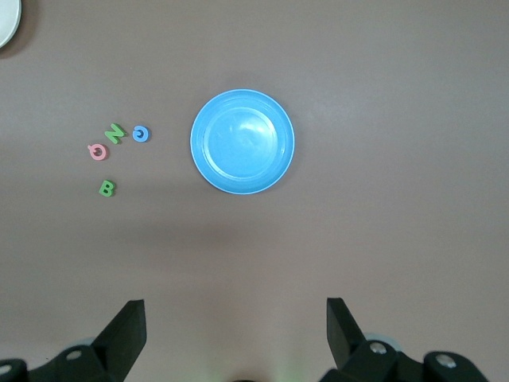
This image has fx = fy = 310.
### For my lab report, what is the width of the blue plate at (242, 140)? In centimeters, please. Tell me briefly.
20.0 cm

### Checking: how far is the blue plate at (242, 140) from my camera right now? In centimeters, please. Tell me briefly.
60.3 cm, roughly.

